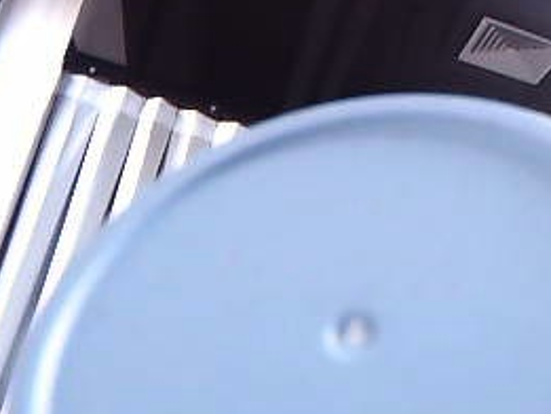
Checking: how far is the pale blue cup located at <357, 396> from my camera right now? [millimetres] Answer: It's about 80 mm away.
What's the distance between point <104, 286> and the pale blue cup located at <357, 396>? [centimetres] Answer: 2.8 cm or so.
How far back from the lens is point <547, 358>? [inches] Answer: Roughly 3.0 in from the viewpoint.
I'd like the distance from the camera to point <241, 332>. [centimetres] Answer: I'd say 8.7 cm.
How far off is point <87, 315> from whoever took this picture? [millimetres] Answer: 93 mm or so.
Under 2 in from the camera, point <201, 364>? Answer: no
